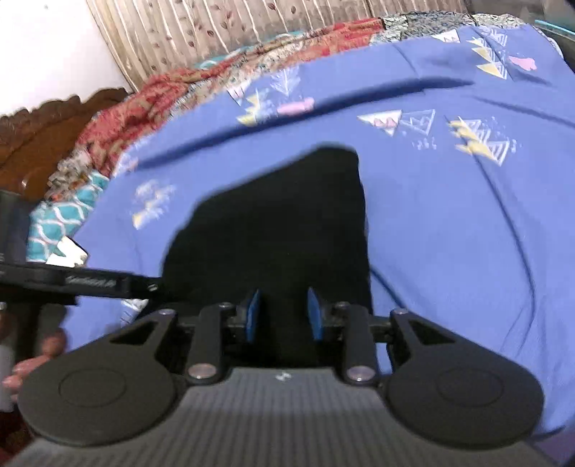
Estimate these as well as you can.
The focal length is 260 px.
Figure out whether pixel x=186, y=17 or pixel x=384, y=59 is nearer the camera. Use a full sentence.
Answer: Of pixel x=384, y=59 and pixel x=186, y=17, the shallower in depth is pixel x=384, y=59.
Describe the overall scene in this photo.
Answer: A black gripper is at the bottom of the view, in front of a dark fabric item lying on a bed with blue patterned bedding. Behind it are a carved wooden piece, a red patterned cloth and a beige curtain. Part of a hand and a black device are visible at the left edge.
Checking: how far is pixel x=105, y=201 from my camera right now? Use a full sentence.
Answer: The distance between the lens and pixel x=105, y=201 is 732 mm.
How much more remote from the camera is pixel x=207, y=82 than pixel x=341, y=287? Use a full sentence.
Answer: The depth gap between pixel x=341, y=287 and the farther pixel x=207, y=82 is 687 mm.
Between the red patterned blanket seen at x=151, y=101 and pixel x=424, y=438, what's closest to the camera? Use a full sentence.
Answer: Comparing how far the red patterned blanket seen at x=151, y=101 and pixel x=424, y=438 are from the camera, the nearer is pixel x=424, y=438.
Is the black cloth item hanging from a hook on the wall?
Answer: No, it is lying on the blue bedding.
